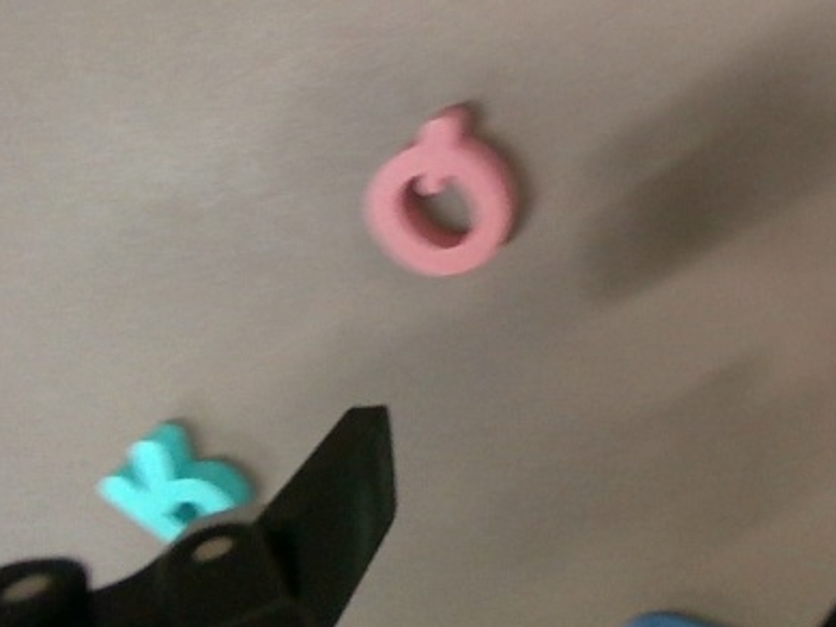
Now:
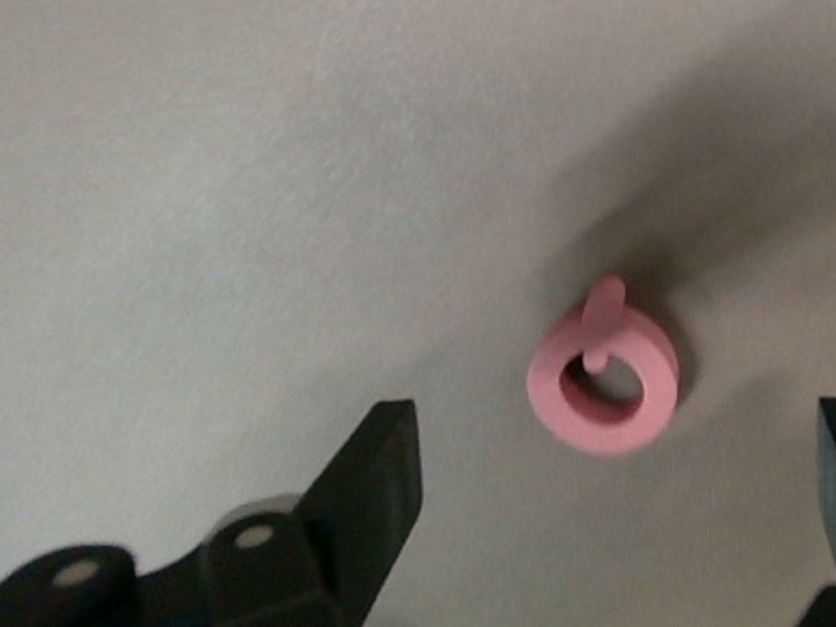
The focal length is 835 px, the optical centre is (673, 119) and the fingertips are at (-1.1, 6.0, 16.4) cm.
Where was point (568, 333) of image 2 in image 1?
[411, 156]
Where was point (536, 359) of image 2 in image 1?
[378, 180]
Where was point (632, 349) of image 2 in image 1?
[471, 177]
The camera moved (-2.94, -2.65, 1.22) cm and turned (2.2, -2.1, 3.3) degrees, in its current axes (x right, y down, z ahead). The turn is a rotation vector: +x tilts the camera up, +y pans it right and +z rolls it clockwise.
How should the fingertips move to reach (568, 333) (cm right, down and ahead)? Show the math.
Match in image 1: (411, 156)
Lens distortion: small
Corrected for the turn = (411, 156) rotated by (-2.2, 2.1, -3.3) degrees = (447, 202)
Disparity in y = 202 − 333 = -131 px
Pixels from centre = 202 − 119 = 83 px
Depth = (focal length × move down − pixels from centre × move ahead) ÷ disparity = (835 × (-2.65) − 83 × 1.22) ÷ (-131) = (-2212.75 − 101.26) ÷ (-131) = -2314.01 ÷ (-131) = 17.7 cm
Right of the camera = (x − centre x) × depth ÷ focal length = (568 − 673) × 17.7 ÷ 835 = -2.2 cm
Down from the camera = (y − centre y) × depth ÷ focal length = (333 − 119) × 17.7 ÷ 835 = 4.5 cm
Offset = (right, down, depth) − fingertips = (-2.2, 4.5, 17.7) − (-1.1, 6.0, 16.4) = (-1.1, -1.5, 1.3) cm
Is that point where the fingertips would close? maybe
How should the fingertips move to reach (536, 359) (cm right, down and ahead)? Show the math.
Match in image 1: (378, 180)
Lens distortion: small
Corrected for the turn = (378, 180) rotated by (-2.2, 2.1, -3.3) degrees = (416, 227)
Disparity in y = 227 − 359 = -132 px
Pixels from centre = 227 − 119 = 108 px
Depth = (focal length × move down − pixels from centre × move ahead) ÷ disparity = (835 × (-2.65) − 108 × 1.22) ÷ (-132) = (-2212.75 − 131.76) ÷ (-132) = -2344.51 ÷ (-132) = 17.8 cm
Right of the camera = (x − centre x) × depth ÷ focal length = (536 − 673) × 17.8 ÷ 835 = -2.9 cm
Down from the camera = (y − centre y) × depth ÷ focal length = (359 − 119) × 17.8 ÷ 835 = 5.1 cm
Offset = (right, down, depth) − fingertips = (-2.9, 5.1, 17.8) − (-1.1, 6.0, 16.4) = (-1.8, -0.9, 1.4) cm
Is that point where the fingertips would close? maybe
